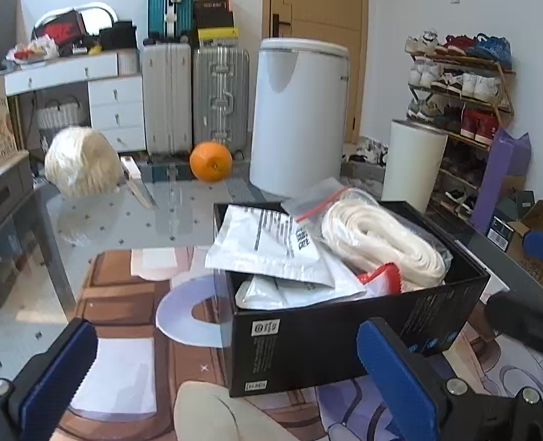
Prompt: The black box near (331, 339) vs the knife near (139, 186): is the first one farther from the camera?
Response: no

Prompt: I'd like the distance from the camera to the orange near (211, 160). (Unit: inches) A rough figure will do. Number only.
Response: 17

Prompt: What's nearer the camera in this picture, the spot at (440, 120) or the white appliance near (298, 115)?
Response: white appliance near (298, 115)

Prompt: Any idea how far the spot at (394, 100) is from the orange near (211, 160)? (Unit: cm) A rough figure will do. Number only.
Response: 222

